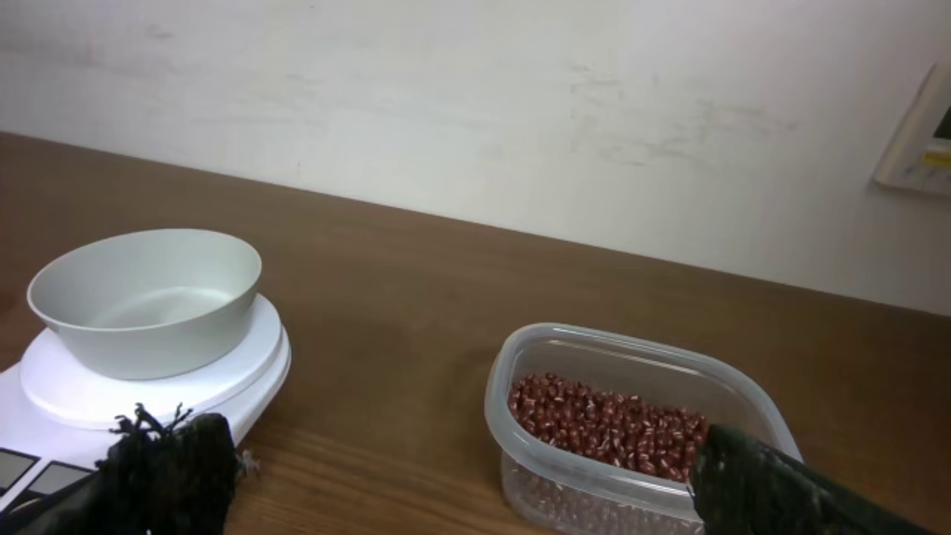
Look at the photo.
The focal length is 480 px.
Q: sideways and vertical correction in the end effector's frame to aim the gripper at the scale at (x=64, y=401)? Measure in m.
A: 0.224 meters left and 0.105 meters down
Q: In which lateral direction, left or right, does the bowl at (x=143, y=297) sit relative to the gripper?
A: left
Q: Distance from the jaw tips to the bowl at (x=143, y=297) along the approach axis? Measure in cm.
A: around 22.1 centimeters
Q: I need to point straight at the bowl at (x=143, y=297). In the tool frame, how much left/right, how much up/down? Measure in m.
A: 0.231 meters left and 0.087 meters down
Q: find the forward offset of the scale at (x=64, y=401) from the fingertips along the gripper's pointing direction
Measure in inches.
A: around 5.3 inches
